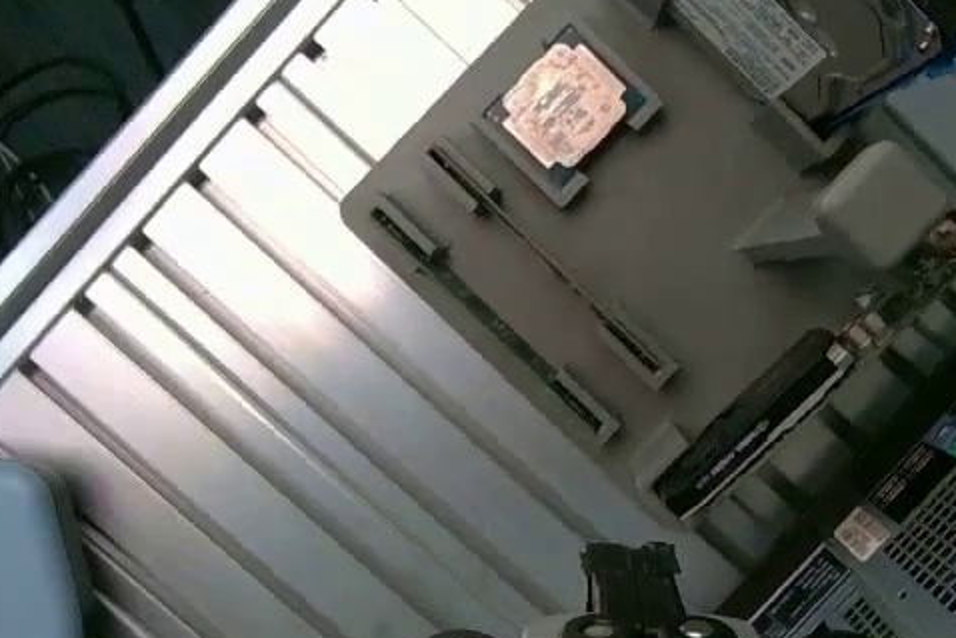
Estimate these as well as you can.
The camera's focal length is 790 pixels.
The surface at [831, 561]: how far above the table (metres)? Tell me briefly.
It's 0.022m up.
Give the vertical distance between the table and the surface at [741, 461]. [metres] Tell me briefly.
Its height is 0.083m.
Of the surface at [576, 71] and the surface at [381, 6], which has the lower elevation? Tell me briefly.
The surface at [381, 6] is lower.
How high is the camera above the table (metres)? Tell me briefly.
The camera is at 0.370m.
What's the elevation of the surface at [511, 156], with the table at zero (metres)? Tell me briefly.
It's 0.021m up.
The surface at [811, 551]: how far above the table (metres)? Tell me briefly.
Its height is 0.020m.
